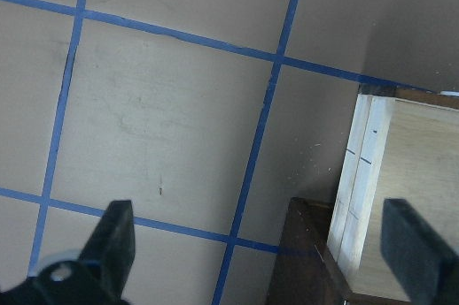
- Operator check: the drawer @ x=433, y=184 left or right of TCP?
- right
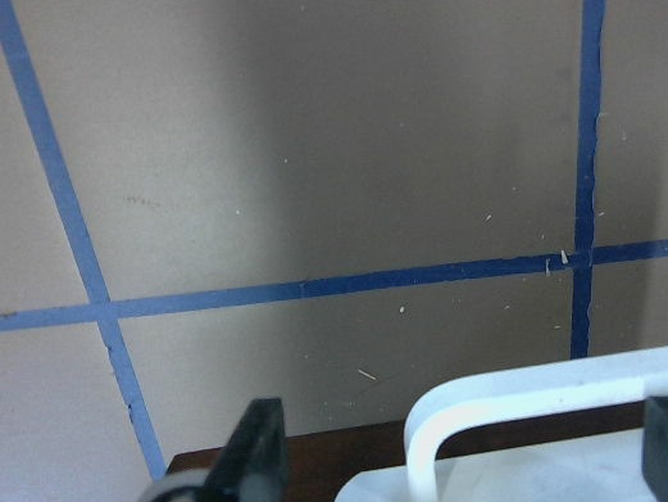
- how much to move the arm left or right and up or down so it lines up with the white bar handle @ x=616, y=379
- 39 mm to the right, then 8 mm up
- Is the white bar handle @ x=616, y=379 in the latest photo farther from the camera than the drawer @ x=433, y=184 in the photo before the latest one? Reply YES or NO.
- NO
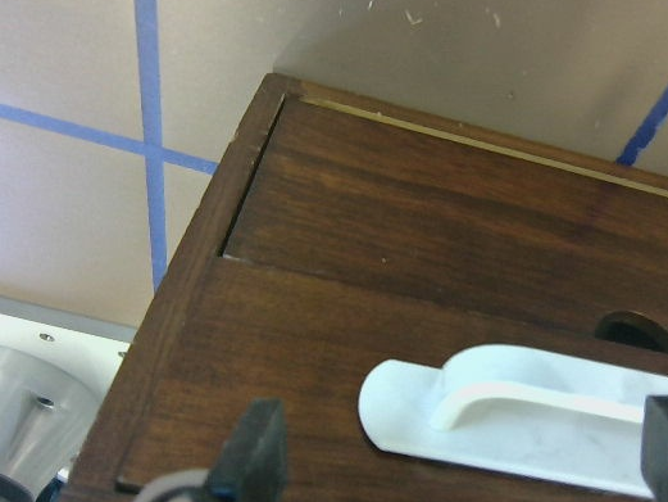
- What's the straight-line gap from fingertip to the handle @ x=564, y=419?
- 45 mm
